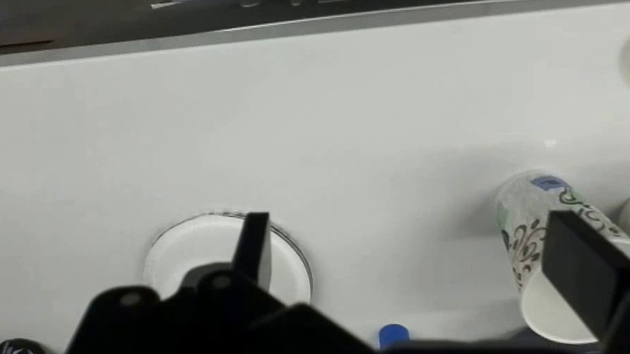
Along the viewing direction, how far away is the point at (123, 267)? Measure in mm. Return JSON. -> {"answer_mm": 476}
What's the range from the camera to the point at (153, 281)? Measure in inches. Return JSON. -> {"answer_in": 17.9}
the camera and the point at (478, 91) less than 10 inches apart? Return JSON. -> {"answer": false}
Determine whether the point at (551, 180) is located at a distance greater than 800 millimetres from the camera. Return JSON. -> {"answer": false}
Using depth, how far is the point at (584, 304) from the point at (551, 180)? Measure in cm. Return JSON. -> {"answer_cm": 28.4}
